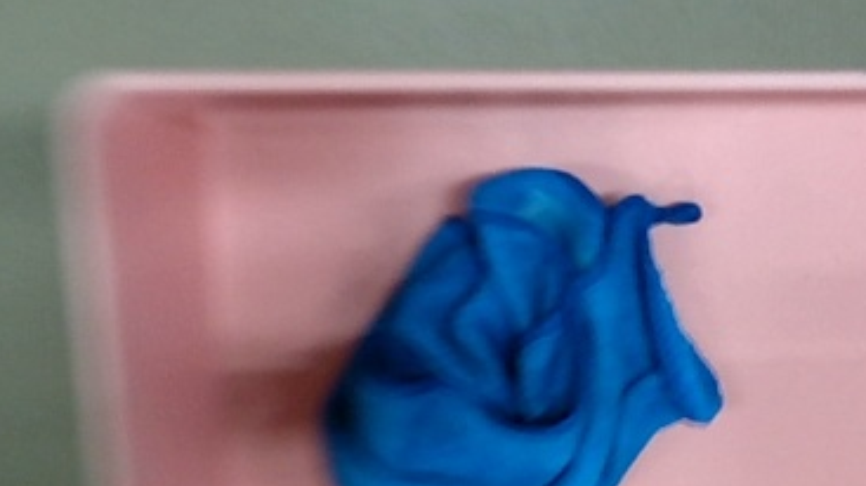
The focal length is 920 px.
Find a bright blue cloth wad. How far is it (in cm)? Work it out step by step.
Location: (527, 359)
Endpoints: (433, 237), (617, 480)
Span in the image = √((617 − 433)² + (480 − 237)²) = 305 px
Physical span ≈ 11.0 cm
Depth = focal length × physical span / span in the image = 920 × 11.0 / 305 = 33.2 cm
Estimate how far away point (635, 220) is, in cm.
31.2
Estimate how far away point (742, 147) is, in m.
0.326
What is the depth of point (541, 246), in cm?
30.4
